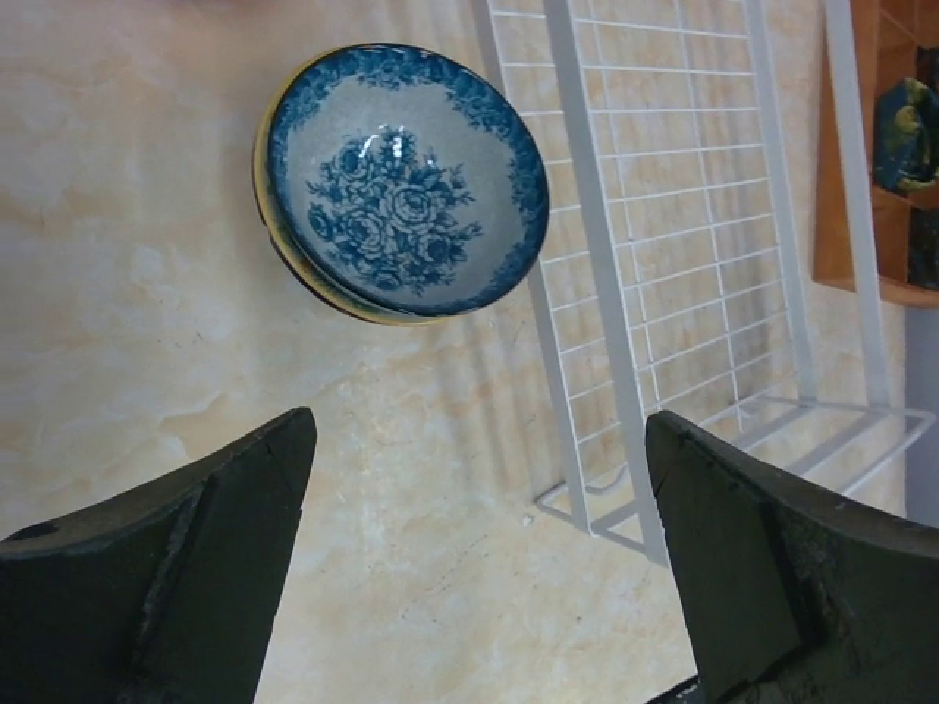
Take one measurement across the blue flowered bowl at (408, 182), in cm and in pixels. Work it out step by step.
True size ≈ 11.6 cm
Edges: (274, 114), (541, 247)
Size in the image = sqrt((541 - 274)^2 + (247 - 114)^2) = 298 px
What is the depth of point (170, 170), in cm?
25.5
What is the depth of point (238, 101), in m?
0.27
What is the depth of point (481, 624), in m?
0.35
